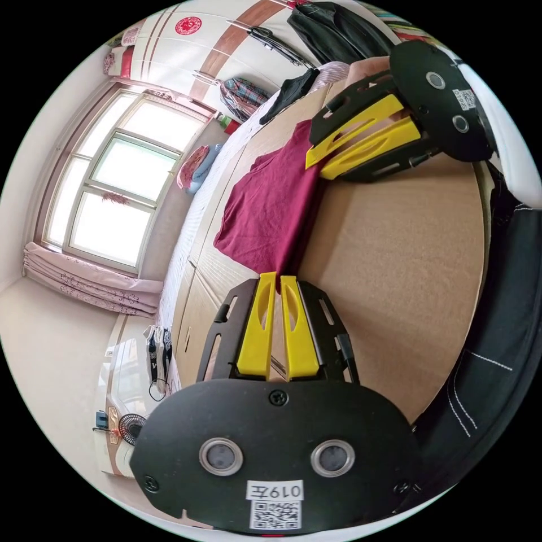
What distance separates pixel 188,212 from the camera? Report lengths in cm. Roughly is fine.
It's roughly 258 centimetres from the lens.
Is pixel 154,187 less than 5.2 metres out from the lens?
yes
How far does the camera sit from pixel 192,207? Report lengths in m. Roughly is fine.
Maybe 2.33 metres.
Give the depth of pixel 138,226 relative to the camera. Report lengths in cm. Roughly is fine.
About 255 centimetres from the camera.
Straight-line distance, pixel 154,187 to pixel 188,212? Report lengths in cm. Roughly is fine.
About 124 centimetres, straight-line.
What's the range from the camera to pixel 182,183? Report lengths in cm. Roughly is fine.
It's 225 centimetres away.
